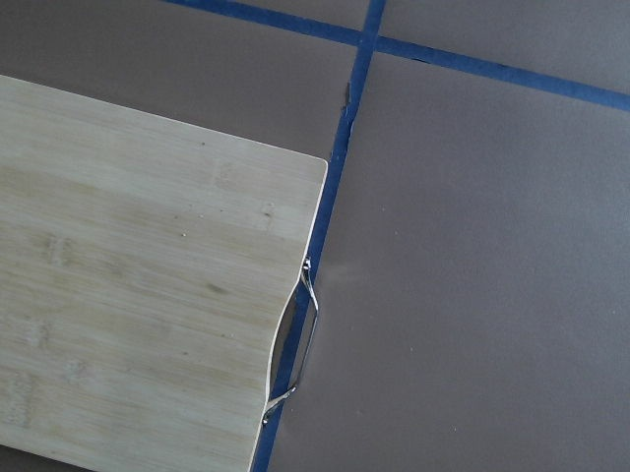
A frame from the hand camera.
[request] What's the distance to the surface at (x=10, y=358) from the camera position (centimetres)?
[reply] The camera is 30.7 centimetres from the surface at (x=10, y=358).
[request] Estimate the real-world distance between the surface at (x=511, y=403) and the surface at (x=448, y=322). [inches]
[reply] ~2.8 inches
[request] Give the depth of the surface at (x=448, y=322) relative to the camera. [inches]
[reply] Around 12.2 inches.
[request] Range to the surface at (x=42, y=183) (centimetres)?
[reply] 30.1 centimetres from the camera.
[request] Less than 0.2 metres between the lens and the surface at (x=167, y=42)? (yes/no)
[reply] No.
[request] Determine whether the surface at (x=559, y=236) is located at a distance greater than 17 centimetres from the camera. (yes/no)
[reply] Yes.
